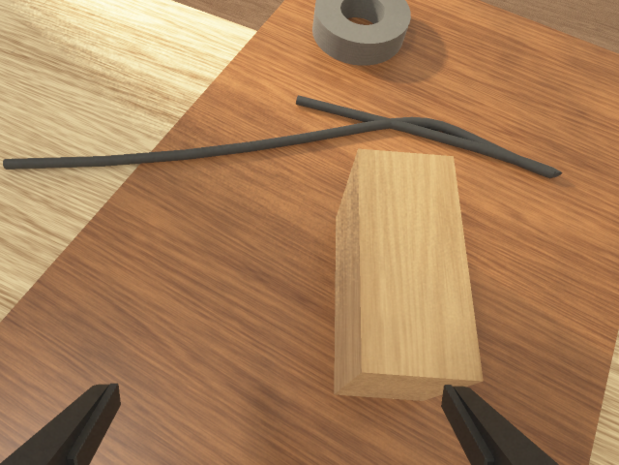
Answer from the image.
Input: Could you work out the distance between the point at (16,43) and the block located at (402,280)?
[A] 12.3 inches
[B] 6.6 inches
Output: A
Input: For the point at (401,17) and the block located at (402,280), whose distance to the camera is larger?
[A] the block located at (402,280)
[B] the point at (401,17)
Output: B
Input: What's the distance from my viewpoint to the point at (16,43)?
[A] 11.9 inches
[B] 6.3 inches
Output: A
